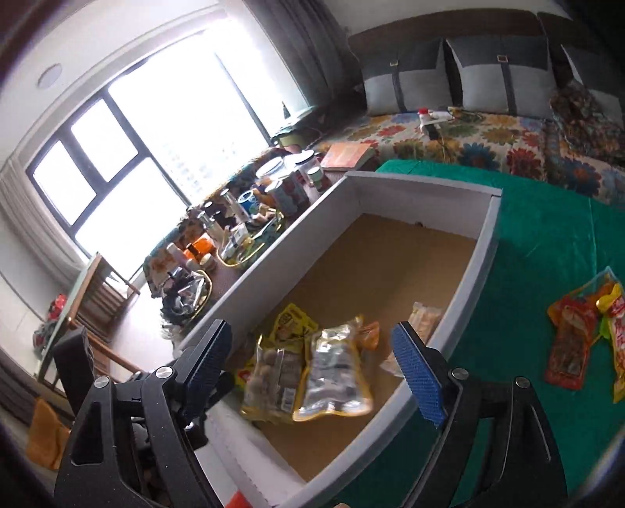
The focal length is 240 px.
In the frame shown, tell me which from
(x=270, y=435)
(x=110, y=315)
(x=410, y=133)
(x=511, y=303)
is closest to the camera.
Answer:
(x=511, y=303)

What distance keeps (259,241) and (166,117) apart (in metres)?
2.52

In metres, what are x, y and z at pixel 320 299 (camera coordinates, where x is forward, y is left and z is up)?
(0.436, -0.020, -0.073)

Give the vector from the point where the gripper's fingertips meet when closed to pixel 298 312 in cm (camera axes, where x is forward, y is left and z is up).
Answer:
(27.7, 2.1, -5.4)

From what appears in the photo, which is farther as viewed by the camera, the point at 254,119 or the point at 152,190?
the point at 254,119

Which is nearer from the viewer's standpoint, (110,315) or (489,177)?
(489,177)

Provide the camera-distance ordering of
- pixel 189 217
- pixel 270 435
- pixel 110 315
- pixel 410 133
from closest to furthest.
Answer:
pixel 270 435 < pixel 410 133 < pixel 189 217 < pixel 110 315

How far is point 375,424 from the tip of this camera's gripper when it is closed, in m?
0.14

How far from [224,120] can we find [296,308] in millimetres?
2949

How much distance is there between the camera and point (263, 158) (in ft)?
4.25

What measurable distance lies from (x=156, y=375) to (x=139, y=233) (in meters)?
3.06

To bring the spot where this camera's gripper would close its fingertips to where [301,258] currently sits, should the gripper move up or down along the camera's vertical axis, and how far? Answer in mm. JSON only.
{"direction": "up", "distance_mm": 36}

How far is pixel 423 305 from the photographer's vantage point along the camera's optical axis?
0.33 metres

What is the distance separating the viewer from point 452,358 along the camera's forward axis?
0.852ft

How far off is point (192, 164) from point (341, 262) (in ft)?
8.95

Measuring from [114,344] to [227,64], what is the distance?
12.059 ft

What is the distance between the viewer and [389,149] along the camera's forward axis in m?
0.94

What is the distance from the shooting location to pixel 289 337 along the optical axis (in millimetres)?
388

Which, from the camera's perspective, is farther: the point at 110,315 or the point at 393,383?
the point at 110,315

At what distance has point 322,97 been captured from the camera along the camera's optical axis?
4.778ft

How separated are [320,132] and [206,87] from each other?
194.5 centimetres

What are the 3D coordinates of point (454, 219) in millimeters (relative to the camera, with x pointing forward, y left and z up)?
(369, -256, 69)

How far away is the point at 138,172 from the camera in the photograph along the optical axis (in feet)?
6.92

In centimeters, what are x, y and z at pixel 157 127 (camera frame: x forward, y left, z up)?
(202.5, 172.2, 147.8)

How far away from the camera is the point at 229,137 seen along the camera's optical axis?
104.05 inches

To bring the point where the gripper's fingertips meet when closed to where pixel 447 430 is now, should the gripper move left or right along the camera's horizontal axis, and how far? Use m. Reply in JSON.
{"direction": "right", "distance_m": 0.040}

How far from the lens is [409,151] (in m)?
0.87
